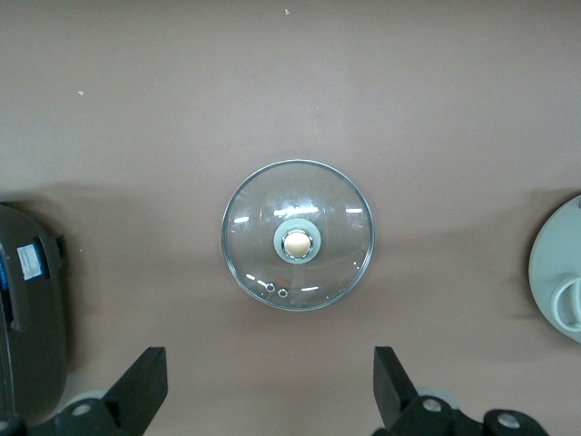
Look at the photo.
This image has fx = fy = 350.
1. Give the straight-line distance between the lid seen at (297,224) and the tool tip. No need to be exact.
15 in.
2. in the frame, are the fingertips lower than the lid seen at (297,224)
Yes.
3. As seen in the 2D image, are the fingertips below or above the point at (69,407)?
Above.
